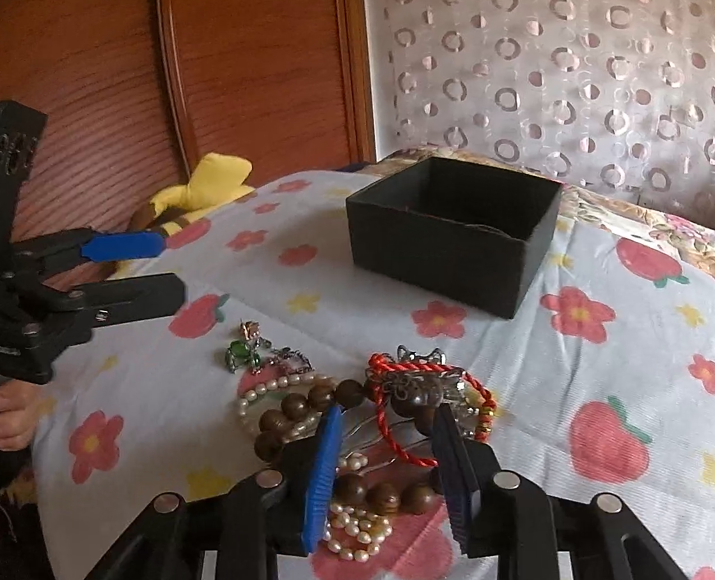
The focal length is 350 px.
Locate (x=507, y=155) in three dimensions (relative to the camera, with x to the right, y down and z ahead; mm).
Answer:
(879, -838, 1838)

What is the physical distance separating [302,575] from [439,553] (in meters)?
0.055

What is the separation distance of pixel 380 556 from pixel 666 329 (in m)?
0.236

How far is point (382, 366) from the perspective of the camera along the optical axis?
155mm

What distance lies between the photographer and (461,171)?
0.956ft

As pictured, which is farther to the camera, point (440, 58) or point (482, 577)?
point (440, 58)

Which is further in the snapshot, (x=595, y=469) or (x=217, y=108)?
(x=217, y=108)

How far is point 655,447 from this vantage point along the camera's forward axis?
111mm

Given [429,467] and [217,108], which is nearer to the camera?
[429,467]

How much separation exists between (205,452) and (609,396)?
0.217 m

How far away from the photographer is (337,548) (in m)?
0.105

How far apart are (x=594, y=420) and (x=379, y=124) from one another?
241.1 centimetres

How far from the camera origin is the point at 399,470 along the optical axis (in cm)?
13.2

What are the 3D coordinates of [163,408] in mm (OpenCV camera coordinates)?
(-119, 67, 176)

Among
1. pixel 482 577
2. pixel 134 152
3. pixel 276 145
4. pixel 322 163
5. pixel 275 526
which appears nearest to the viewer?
pixel 275 526

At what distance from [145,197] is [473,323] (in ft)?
2.886

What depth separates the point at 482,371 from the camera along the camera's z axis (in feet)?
0.564

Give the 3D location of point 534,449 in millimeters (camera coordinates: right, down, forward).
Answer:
(80, 71, 130)

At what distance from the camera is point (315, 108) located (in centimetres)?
111.6

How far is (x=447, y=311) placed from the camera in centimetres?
21.4

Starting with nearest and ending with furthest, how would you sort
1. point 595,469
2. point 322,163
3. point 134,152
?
1. point 595,469
2. point 134,152
3. point 322,163

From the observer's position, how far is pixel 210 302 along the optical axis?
0.845 feet

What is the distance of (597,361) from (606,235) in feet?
0.616
